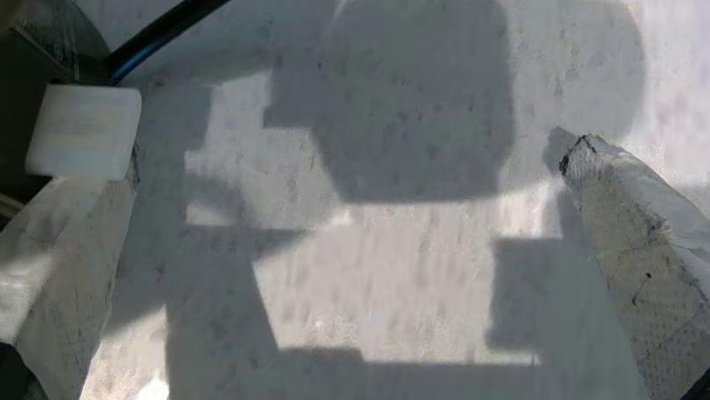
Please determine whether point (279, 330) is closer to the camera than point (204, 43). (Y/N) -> Y.
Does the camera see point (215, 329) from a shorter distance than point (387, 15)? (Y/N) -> Y.
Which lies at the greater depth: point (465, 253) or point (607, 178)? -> Point (465, 253).
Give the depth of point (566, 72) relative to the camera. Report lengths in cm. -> 15.2 cm.
